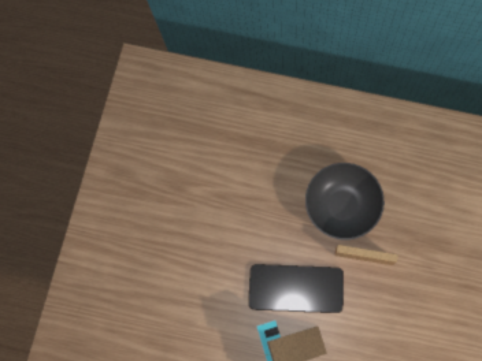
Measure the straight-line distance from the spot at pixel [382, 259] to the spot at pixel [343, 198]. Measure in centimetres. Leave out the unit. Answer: 13.3
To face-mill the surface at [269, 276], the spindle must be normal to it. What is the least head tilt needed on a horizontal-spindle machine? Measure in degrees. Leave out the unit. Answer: 90
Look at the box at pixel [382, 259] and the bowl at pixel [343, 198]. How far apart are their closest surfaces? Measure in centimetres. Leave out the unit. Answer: 0.9
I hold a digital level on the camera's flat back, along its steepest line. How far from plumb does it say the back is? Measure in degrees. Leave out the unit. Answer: 75
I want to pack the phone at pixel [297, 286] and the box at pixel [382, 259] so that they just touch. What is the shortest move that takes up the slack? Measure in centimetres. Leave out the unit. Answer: 1.9
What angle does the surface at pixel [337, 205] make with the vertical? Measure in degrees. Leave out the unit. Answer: 90
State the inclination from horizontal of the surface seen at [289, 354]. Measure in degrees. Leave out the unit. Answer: 46
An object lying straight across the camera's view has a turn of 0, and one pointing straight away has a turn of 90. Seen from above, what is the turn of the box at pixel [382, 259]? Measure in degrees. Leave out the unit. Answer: 11
